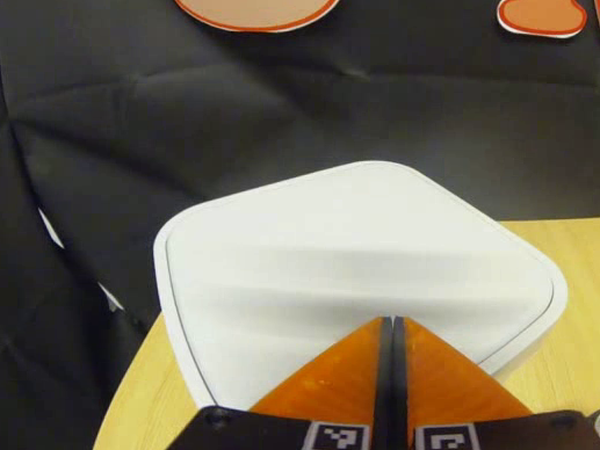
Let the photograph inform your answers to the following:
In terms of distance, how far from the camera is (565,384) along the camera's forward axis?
1.198ft

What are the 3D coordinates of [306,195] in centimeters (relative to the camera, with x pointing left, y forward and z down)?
(-0.5, 29.7, -2.7)

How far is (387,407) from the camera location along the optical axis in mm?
92

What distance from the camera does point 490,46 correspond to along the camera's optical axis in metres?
0.36

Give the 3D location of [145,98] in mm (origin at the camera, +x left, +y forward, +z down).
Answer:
(253, 520, -207)

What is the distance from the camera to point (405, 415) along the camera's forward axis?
0.09m

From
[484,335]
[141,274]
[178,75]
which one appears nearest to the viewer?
[484,335]

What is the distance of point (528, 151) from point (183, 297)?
1.708 feet

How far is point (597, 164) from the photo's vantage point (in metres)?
0.47

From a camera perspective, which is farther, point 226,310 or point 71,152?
point 71,152

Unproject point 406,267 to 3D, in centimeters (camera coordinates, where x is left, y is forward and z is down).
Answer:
(-6.5, 22.5, 3.1)

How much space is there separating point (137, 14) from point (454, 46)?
0.45 metres

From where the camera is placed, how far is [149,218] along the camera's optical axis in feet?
2.32

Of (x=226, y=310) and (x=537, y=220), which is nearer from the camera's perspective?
(x=226, y=310)

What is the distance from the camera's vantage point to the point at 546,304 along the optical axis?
0.18m

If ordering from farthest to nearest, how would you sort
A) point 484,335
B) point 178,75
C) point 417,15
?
point 178,75 → point 417,15 → point 484,335

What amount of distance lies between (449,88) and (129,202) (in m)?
0.61

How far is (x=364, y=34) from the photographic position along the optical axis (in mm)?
389

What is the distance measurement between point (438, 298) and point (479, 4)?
1.248 feet

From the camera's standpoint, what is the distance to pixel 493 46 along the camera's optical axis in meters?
0.36

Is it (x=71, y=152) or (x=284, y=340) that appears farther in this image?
(x=71, y=152)

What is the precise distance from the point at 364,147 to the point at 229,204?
0.31 m

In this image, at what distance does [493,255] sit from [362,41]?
13.25 inches
